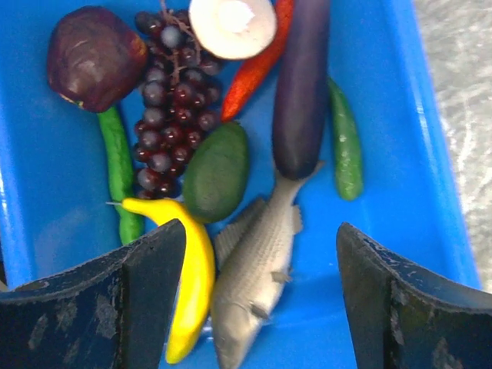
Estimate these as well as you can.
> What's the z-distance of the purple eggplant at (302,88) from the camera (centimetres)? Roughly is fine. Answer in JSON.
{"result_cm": 29}
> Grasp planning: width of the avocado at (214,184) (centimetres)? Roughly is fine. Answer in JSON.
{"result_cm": 5}
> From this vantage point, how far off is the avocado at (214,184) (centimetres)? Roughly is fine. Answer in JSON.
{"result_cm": 29}
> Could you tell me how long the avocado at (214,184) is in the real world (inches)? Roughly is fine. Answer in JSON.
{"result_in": 4}
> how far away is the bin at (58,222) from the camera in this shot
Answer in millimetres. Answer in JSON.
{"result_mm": 259}
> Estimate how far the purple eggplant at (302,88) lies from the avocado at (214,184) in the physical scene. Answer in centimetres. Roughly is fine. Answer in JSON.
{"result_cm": 12}
